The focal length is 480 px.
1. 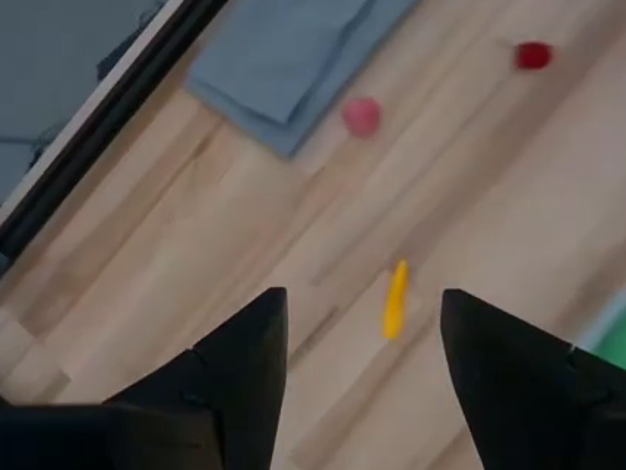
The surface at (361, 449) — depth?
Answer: 15.7 inches
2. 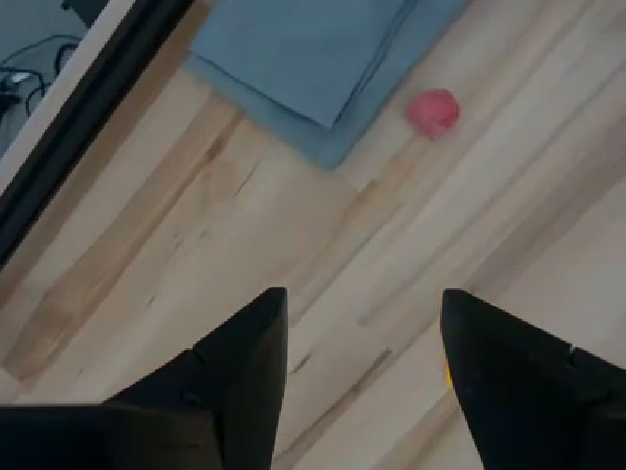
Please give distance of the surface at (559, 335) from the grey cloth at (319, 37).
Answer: 9.8 inches
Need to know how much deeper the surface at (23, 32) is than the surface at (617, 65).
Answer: 33.0 inches
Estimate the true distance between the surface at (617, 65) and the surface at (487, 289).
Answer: 6.3 inches
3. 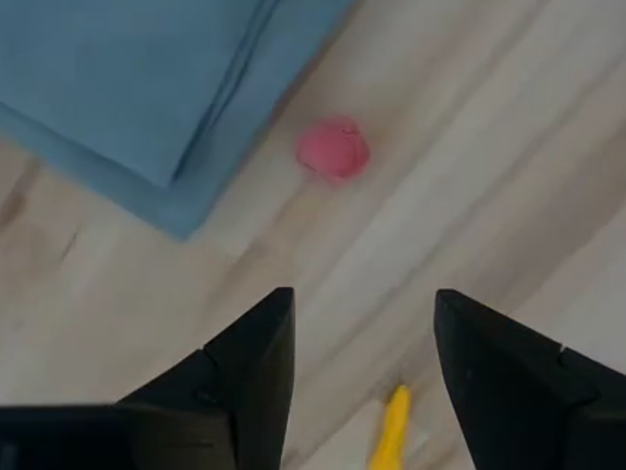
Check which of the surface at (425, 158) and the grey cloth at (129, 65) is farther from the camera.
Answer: The surface at (425, 158)
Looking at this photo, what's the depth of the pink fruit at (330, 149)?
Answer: 7.2 inches
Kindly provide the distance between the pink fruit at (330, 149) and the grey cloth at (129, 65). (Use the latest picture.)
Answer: 3.1 inches
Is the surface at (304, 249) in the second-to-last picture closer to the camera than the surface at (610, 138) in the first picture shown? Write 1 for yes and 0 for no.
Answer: 1
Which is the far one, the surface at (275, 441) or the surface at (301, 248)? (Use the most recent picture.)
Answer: The surface at (301, 248)
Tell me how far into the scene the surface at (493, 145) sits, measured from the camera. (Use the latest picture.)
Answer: 7.8 inches
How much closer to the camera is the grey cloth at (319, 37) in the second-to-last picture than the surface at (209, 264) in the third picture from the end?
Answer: 5.3 inches
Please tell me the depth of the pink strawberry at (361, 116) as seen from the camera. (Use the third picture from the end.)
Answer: 14.9 inches
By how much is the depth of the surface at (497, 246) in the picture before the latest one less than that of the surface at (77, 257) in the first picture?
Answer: 4.3 inches
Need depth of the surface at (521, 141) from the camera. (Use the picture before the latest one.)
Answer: 11.6 inches
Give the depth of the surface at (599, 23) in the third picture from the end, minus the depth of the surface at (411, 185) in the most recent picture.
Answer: 7.0 inches
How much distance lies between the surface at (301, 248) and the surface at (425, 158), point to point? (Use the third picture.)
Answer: 2.6 inches
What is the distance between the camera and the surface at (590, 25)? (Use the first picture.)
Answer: 15.0 inches
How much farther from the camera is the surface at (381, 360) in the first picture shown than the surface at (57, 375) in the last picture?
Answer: 6.6 inches
